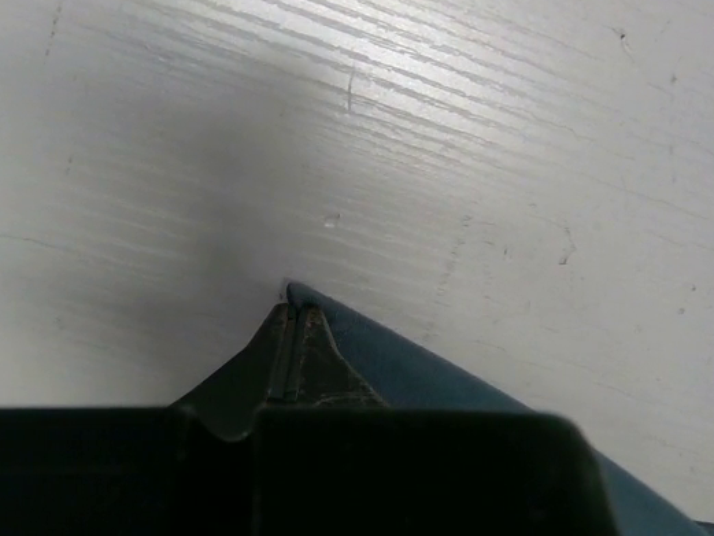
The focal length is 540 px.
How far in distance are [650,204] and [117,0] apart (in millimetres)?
149

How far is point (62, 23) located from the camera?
0.389 ft

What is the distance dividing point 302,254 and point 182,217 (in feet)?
0.108

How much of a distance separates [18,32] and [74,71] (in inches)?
0.58

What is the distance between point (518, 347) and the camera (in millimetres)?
163

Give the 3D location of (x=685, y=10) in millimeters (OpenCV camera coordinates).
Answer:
(83, -65, 139)

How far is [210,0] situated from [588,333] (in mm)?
139

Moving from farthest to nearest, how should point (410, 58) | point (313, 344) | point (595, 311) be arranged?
point (595, 311) → point (410, 58) → point (313, 344)

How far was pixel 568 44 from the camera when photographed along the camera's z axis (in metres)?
0.138

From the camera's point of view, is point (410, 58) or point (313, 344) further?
point (410, 58)

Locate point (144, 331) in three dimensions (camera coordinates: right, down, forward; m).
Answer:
(-0.059, 0.017, 0.145)

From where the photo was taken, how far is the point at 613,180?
0.151 meters

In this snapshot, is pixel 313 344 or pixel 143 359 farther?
pixel 143 359

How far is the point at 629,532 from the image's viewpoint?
0.185 metres

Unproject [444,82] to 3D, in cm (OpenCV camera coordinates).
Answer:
(2.2, -4.7, 13.6)

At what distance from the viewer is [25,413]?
3.4cm

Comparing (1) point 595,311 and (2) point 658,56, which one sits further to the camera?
(1) point 595,311

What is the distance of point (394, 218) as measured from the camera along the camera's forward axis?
0.146m

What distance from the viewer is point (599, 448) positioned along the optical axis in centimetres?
18.0

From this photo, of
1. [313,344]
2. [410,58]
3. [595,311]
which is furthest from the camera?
[595,311]

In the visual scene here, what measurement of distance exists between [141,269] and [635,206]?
0.137 m

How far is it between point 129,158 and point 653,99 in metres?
0.137

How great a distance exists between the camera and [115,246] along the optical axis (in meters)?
0.137
